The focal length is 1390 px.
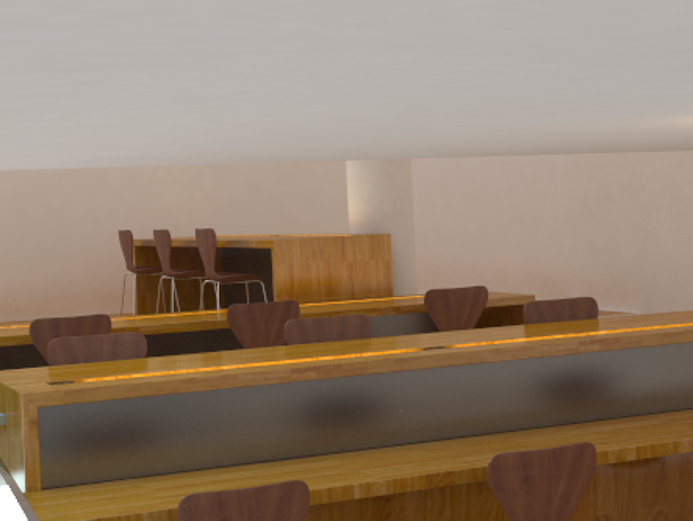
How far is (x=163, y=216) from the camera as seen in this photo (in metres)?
11.6

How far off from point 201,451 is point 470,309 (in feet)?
10.1

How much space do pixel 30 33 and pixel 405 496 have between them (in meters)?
4.31

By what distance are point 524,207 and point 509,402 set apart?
5373mm

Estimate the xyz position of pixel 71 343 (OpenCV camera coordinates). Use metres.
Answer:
(-1.06, 0.32, 5.39)

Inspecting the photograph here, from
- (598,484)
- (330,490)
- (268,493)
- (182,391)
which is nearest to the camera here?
(268,493)

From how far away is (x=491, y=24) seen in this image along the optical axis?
0.79m

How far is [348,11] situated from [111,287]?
10.9 m

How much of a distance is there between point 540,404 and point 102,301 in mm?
6809

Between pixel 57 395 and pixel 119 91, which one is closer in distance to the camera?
pixel 119 91

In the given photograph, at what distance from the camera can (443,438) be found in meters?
5.04

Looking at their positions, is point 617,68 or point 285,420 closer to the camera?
point 617,68

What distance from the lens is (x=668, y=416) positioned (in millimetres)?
5307

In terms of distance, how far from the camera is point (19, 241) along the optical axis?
11157 millimetres

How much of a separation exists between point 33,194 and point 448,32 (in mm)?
10710

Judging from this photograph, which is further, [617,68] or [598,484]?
[598,484]

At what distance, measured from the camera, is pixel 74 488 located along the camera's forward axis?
445 cm

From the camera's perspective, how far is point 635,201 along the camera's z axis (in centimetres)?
909

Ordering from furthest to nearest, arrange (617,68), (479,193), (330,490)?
(479,193)
(330,490)
(617,68)

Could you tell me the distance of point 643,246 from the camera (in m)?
9.05

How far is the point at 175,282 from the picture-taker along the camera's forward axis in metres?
11.1

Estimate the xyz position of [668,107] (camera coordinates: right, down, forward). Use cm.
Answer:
(37, -18, 159)

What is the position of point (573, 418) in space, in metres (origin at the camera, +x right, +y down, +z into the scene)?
(0.86, 0.60, 5.26)
